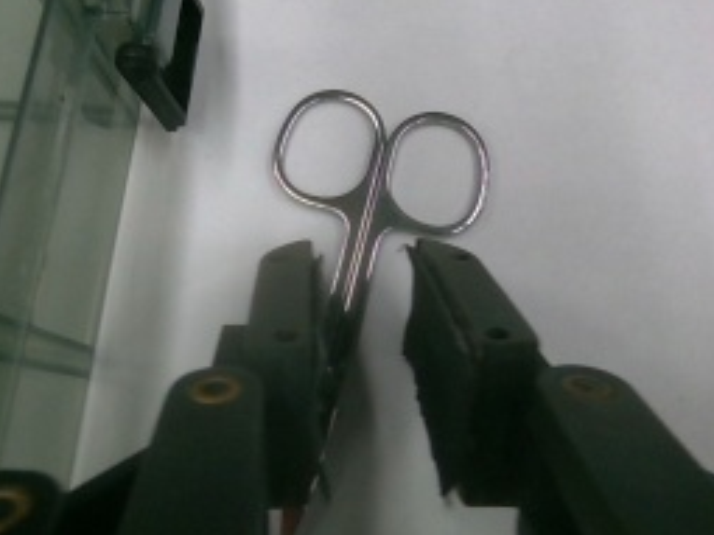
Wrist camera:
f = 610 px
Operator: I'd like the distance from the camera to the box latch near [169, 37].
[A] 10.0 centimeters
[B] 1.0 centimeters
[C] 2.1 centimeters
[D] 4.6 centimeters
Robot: A
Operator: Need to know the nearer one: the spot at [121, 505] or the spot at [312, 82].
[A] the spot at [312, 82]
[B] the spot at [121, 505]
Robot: B
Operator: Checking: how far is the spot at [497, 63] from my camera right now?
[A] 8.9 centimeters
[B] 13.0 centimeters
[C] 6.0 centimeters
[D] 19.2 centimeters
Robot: B
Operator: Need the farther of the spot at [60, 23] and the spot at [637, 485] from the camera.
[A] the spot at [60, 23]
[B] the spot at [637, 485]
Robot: A
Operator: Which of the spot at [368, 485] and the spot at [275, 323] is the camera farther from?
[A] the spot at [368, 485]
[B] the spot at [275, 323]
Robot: A
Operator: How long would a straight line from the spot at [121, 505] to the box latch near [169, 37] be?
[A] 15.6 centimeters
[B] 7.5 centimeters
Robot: B
